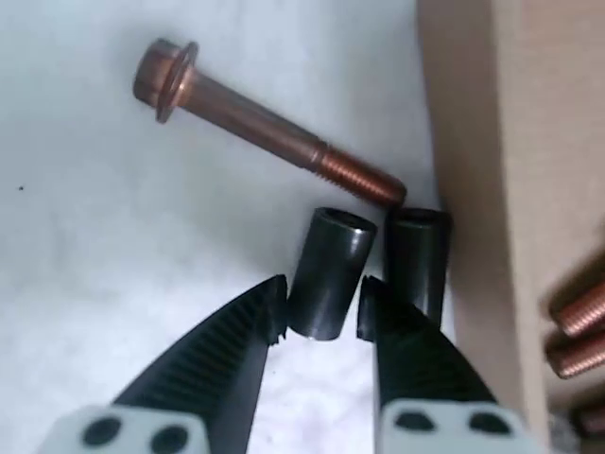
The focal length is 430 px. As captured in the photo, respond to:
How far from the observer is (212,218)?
5.01 inches

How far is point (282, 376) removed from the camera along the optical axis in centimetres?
14.7

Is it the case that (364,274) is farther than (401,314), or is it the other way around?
(364,274)

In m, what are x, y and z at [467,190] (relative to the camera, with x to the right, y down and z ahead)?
(0.042, -0.010, 0.117)

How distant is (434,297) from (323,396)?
5.6 centimetres

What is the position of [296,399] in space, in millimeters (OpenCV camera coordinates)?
(-6, 61, 150)

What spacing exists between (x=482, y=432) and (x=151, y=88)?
0.096 meters

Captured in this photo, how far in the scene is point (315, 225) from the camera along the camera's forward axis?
12.3 centimetres

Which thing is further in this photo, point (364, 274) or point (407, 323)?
point (364, 274)

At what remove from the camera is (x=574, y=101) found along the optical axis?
0.431ft

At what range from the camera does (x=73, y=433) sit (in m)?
0.073

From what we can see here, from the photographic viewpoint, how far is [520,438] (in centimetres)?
7.4

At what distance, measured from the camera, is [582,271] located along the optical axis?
0.497ft

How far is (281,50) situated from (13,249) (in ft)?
0.309

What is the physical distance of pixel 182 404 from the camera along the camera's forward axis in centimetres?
8.3

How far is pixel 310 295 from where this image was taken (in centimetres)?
12.3

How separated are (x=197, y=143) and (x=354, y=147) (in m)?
0.046

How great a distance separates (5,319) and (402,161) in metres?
0.129

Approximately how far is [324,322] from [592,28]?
0.117 meters

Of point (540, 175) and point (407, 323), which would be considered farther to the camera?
point (540, 175)

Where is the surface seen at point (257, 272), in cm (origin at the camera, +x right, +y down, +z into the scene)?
(-1.7, 1.4, 13.5)
